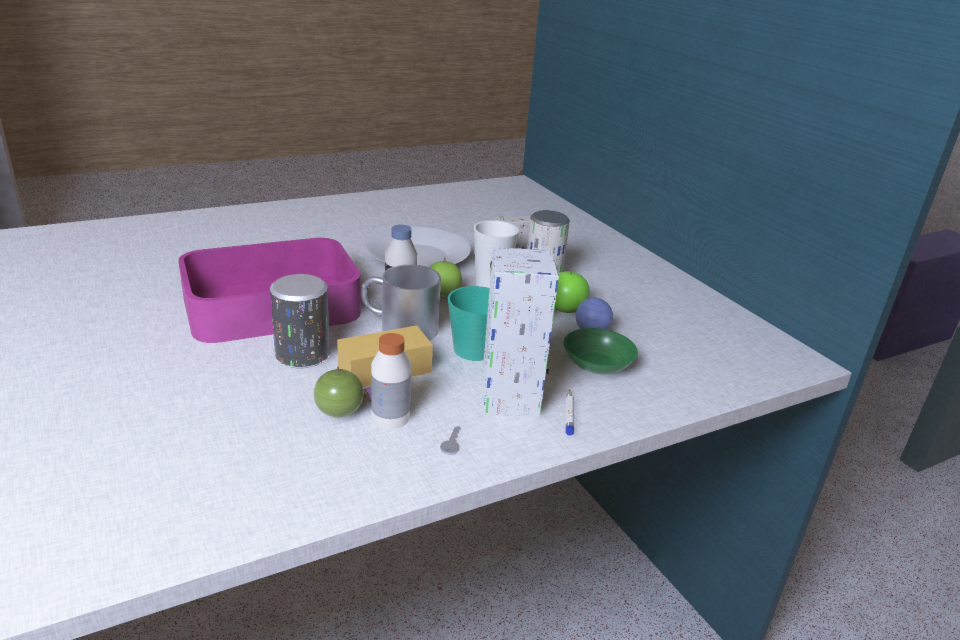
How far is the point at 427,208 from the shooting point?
61.63 inches

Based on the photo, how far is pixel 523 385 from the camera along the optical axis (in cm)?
92.2

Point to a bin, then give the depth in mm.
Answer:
(258, 276), 1207 mm

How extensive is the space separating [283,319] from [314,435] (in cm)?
17.2

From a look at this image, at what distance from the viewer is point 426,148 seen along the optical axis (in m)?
4.255

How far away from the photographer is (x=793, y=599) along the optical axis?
156.3 centimetres

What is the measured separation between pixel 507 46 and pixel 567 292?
3.462 meters

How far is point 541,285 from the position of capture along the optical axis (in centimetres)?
85.4

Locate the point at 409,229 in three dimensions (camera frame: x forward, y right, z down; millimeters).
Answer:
(1112, -106, -136)

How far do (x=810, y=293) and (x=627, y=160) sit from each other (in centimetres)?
47.7

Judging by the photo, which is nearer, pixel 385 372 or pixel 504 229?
pixel 385 372

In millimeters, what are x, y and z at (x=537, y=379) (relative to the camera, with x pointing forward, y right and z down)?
(918, 71, 74)

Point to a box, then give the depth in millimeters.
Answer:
(518, 330), 883 millimeters

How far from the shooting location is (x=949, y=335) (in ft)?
8.602

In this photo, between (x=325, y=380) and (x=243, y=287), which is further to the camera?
(x=243, y=287)

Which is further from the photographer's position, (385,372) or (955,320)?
(955,320)

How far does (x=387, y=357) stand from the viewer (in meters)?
0.864

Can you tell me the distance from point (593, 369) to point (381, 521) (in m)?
0.383

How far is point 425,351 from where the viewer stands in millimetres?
996
